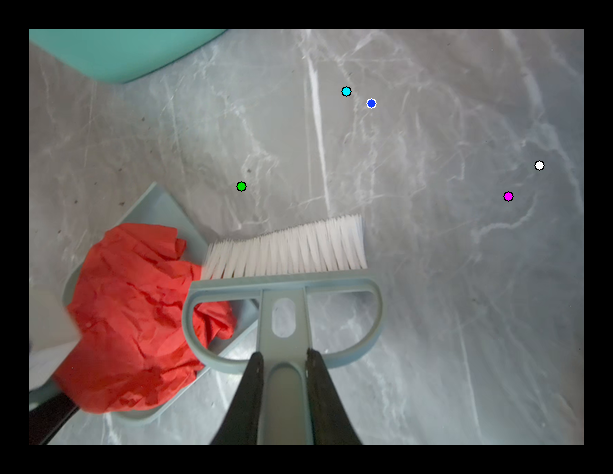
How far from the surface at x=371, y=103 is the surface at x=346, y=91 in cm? 1.9 cm
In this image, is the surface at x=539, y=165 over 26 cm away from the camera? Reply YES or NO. NO
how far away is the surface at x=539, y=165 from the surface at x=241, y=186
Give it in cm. 18.5 cm
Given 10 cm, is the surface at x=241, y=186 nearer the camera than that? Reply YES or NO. NO
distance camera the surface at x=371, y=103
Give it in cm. 16.3 cm
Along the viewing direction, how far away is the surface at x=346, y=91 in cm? 16.6 cm
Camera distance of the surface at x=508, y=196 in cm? 14.7 cm
